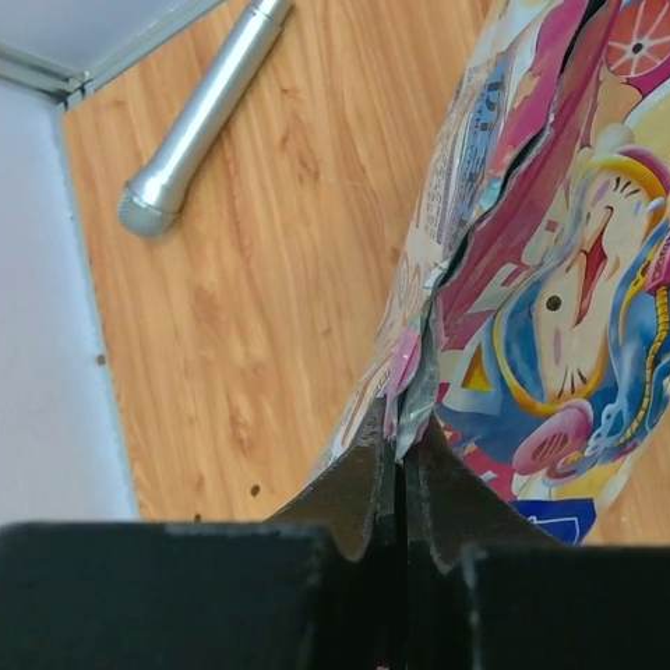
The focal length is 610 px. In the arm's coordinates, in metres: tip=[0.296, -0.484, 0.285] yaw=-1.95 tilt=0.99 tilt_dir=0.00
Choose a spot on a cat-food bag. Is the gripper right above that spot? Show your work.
Cat-food bag: at (599, 177)
Where the gripper would land: (611, 371)
Gap right in the picture ≈ 0.038 m
Gap up in the picture ≈ 0.065 m
Picture right, in the arm's axes = (cos(yaw), sin(yaw)) = (cos(-1.95), sin(-1.95)) = (-0.370, -0.929)
Picture up, in the arm's axes = (-sin(yaw), cos(yaw)) = (0.929, -0.370)
Move = gap right × picture right + gap up × picture up = 0.038 × (-0.370, -0.929) + 0.065 × (0.929, -0.370) = (0.046, -0.059) m
Target = tip + move = (0.296, -0.484) + (0.046, -0.059) = (0.342, -0.543) m
Distance to move = √(0.046² + (-0.059)²) = 0.075 m
Lined up (within 0.02 m)? 0.075 ≥ 0.02, so no
